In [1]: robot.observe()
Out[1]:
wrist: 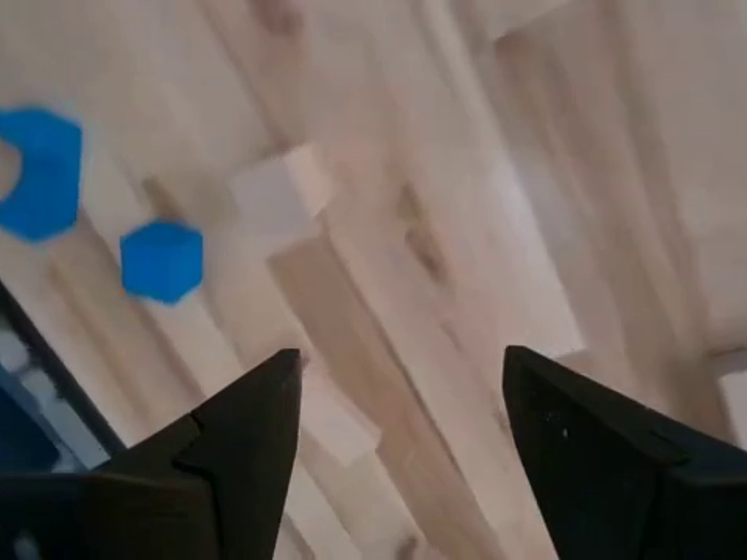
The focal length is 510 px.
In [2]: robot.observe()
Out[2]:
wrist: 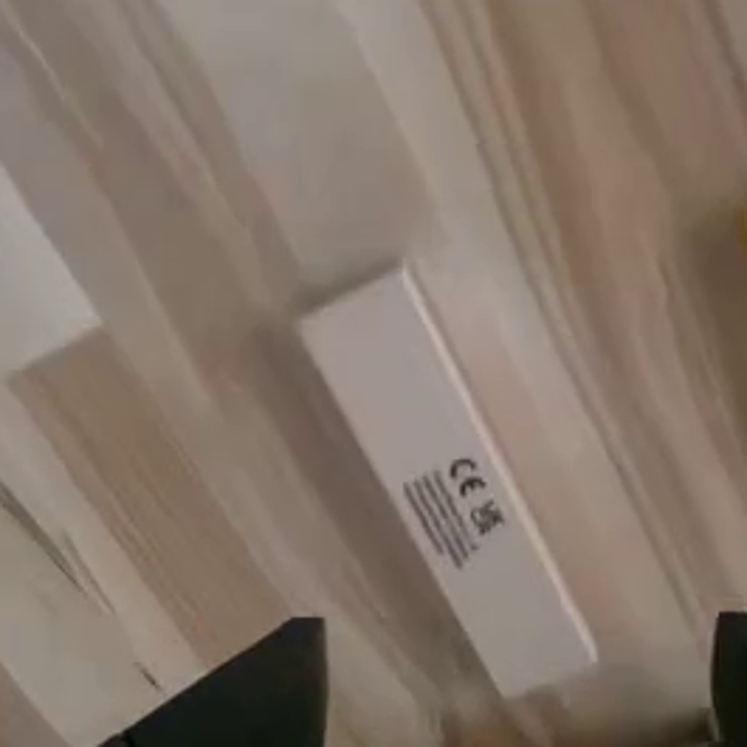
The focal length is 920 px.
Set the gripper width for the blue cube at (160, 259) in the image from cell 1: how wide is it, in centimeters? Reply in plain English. Side to side, the width of the blue cube at (160, 259) in the image from cell 1 is about 4.0 cm.
